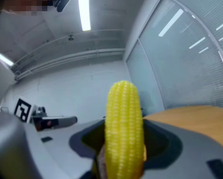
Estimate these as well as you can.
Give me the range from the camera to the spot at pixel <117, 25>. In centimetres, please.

190.8 centimetres

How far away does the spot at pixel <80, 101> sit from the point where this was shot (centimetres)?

235.1 centimetres

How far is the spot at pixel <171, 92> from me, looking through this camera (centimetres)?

81.8 centimetres

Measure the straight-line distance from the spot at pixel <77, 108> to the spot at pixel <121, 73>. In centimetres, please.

207.9 centimetres

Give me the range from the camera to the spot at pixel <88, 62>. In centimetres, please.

266.3 centimetres

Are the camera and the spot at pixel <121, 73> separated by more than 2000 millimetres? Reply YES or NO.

YES

